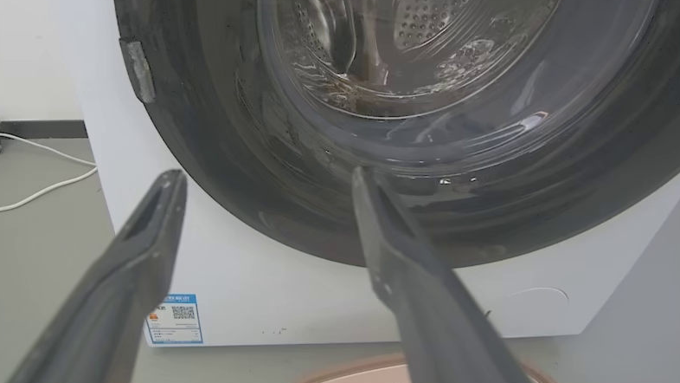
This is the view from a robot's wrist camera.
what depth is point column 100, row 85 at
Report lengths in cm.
31.7cm
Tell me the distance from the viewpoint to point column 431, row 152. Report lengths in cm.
42.6cm
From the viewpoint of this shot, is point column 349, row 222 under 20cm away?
No
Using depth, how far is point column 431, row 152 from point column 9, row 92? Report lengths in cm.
100.5cm
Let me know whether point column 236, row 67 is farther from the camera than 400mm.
No
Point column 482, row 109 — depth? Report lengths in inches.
16.8in
